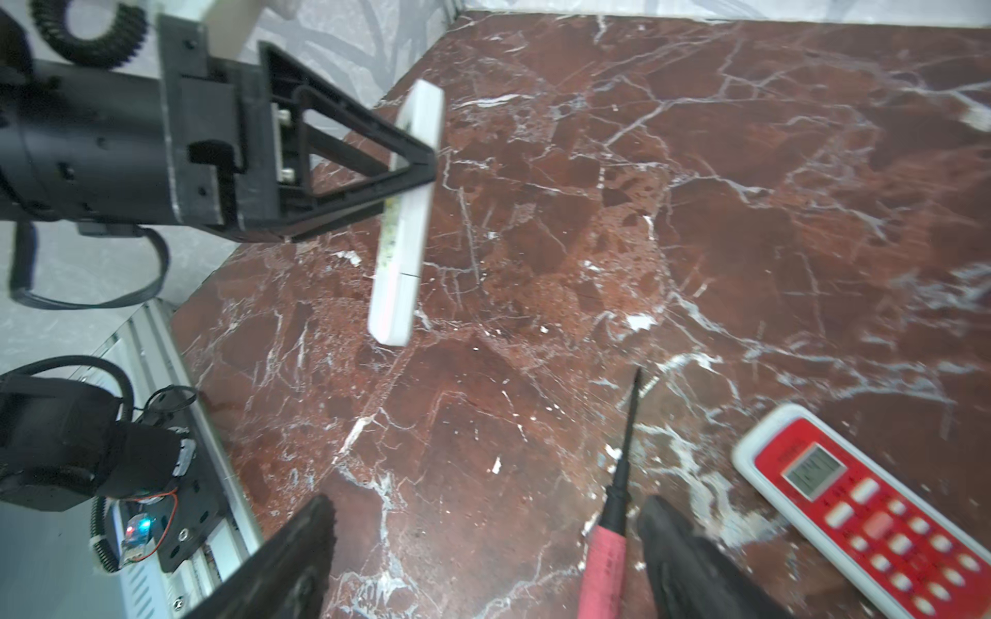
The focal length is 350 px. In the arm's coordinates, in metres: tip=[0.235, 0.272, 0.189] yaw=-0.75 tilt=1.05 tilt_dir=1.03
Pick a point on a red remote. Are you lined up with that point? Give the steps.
Red remote: at (878, 519)
Going straight down, the gripper lands at: (570, 527)
Offset right in the picture ≈ 0.162 m
Offset up in the picture ≈ 0.001 m
Picture right, in the arm's axes = (cos(yaw), sin(yaw)) = (cos(-0.75), sin(-0.75)) = (0.732, -0.682)
Picture up, in the arm's axes = (-sin(yaw), cos(yaw)) = (0.682, 0.732)
Move = offset right × picture right + offset up × picture up = 0.162 × (0.732, -0.682) + 0.001 × (0.682, 0.732) = (0.119, -0.110) m
Target = tip + move = (0.235, 0.272) + (0.119, -0.110) = (0.354, 0.162) m
Distance to move = √(0.119² + (-0.110)²) = 0.162 m
Lined up (within 0.02 m)? 0.162 ≥ 0.02, so no
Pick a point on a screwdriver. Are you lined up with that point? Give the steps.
Screwdriver: at (618, 493)
Going straight down, the gripper lands at: (570, 527)
Offset right in the picture ≈ 0.035 m
Offset up in the picture ≈ 0.016 m
Picture right, in the arm's axes = (cos(yaw), sin(yaw)) = (cos(-0.75), sin(-0.75)) = (0.732, -0.682)
Picture up, in the arm's axes = (-sin(yaw), cos(yaw)) = (0.682, 0.732)
Move = offset right × picture right + offset up × picture up = 0.035 × (0.732, -0.682) + 0.016 × (0.682, 0.732) = (0.037, -0.012) m
Target = tip + move = (0.235, 0.272) + (0.037, -0.012) = (0.272, 0.260) m
Distance to move = √(0.037² + (-0.012)²) = 0.039 m
Lined up (within 0.02 m)? 0.039 ≥ 0.02, so no
